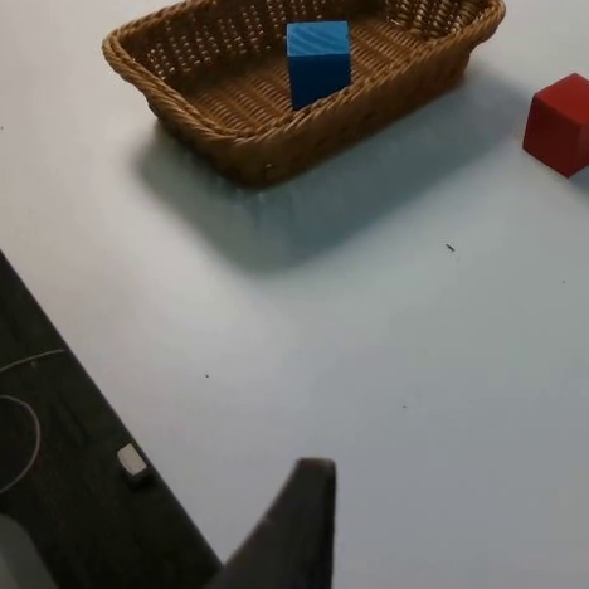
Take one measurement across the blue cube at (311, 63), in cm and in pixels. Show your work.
Physical size ≈ 4.9 cm
Endpoints: (288, 65), (351, 62)
Size in pixels = sqrt((351 - 288)^2 + (65 - 62)^2) = 63 px
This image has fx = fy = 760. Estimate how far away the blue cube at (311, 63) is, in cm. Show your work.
Distance = focal length * physical size / size in pixels = 760 * 4.9 / 63 = 59.1 cm
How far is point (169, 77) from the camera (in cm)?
65.5
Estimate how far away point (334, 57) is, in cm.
60.3
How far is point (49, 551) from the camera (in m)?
1.270
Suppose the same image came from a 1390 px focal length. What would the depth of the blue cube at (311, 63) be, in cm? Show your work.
Distance = focal length * physical size / size in pixels = 1390 * 4.9 / 63 = 108.1 cm
